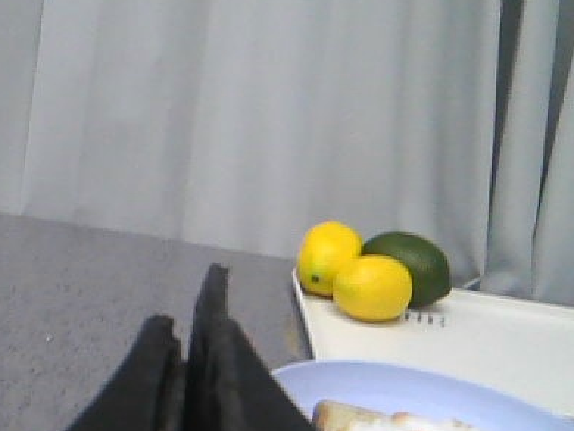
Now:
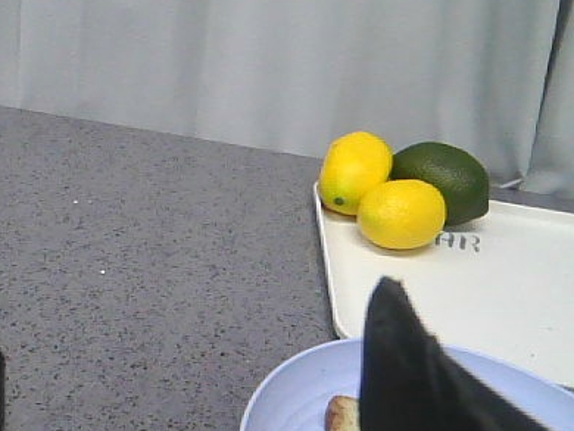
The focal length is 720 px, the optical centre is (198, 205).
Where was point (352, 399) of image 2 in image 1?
[334, 401]
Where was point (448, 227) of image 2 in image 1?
[415, 305]
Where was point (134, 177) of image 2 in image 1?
[127, 264]
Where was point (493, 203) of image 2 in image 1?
[456, 292]
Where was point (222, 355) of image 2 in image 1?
hidden
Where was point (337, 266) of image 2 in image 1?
[317, 330]
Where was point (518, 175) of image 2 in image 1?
[477, 274]
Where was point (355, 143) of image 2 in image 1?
[328, 230]
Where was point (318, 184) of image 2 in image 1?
[296, 269]
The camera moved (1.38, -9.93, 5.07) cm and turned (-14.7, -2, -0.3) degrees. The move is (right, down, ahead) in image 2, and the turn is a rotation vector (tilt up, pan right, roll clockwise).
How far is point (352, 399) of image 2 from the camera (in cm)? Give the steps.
Same point in image 1: (334, 401)
Lens distortion: small
With the camera's turn undone = (334, 401) rotated by (14.7, 2, 0.3) degrees = (355, 213)
Shift in y = 213 − 399 = -186 px
Pixels from centre = 213 − 205 = 8 px
Depth = (focal length × move down − pixels from centre × move ahead) / shift = (720 × (-9.93) − 8 × 5.07) / (-186) = (-7149.6 − 40.56) / (-186) = -7190.16 / (-186) = 38.7 cm
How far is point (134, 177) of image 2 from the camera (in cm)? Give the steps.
Same point in image 1: (127, 264)
Lens distortion: small
With the camera's turn undone = (127, 264) rotated by (14.7, 2, 0.3) degrees = (152, 78)
Shift in y = 78 − 177 = -99 px
Pixels from centre = 78 − 205 = -127 px
Depth = (focal length × move down − pixels from centre × move ahead) / shift = (720 × (-9.93) − (-127) × 5.07) / (-99) = (-7149.6 − (-643.89)) / (-99) = -6505.71 / (-99) = 65.7 cm
